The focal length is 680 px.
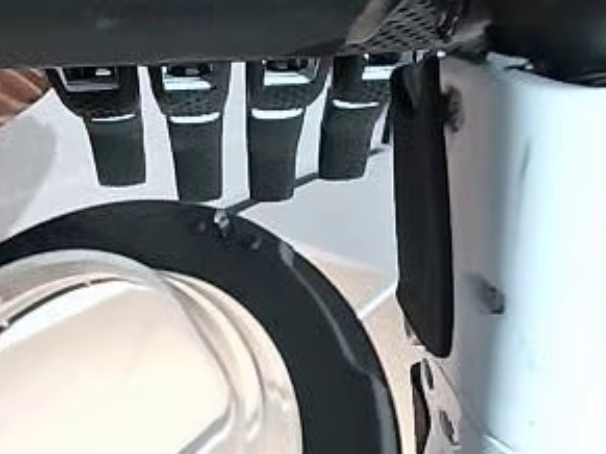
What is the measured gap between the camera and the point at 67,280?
46.5cm

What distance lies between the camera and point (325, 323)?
0.41 m

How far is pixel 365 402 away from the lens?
0.37m

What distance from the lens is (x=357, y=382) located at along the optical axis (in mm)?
379

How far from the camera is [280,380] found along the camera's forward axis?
0.39 meters

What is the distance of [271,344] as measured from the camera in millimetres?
407
